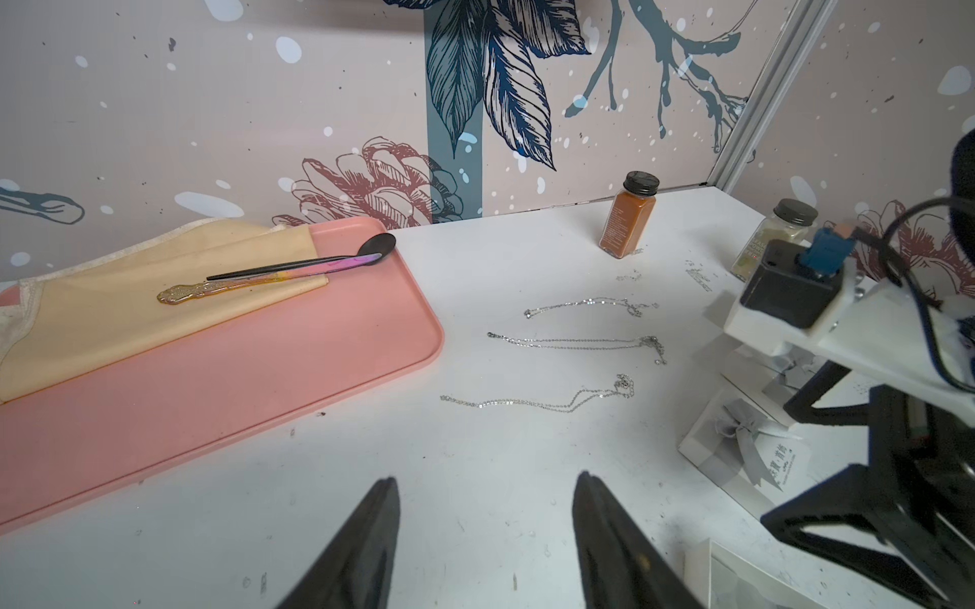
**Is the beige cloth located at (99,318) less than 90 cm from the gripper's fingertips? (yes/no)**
Yes.

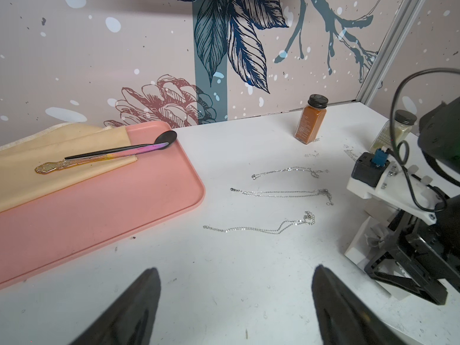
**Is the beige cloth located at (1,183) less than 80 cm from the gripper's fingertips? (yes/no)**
Yes.

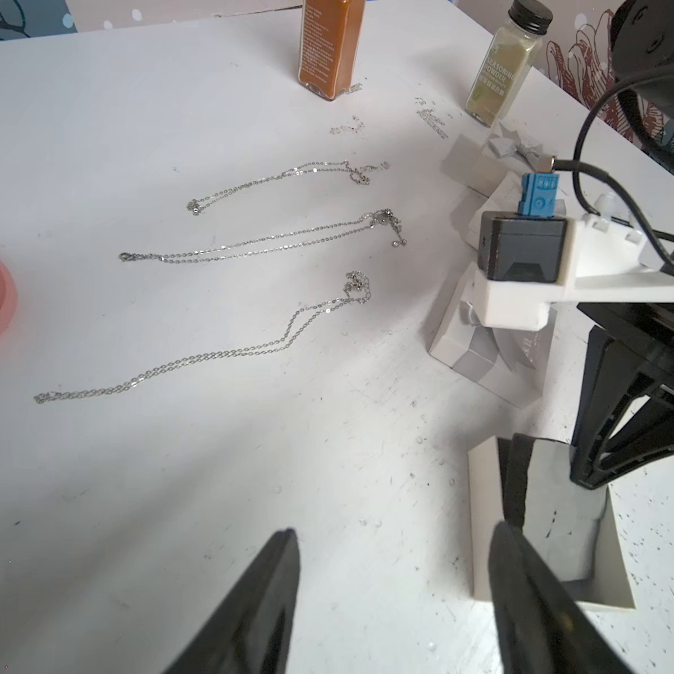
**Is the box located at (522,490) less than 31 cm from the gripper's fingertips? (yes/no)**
Yes.

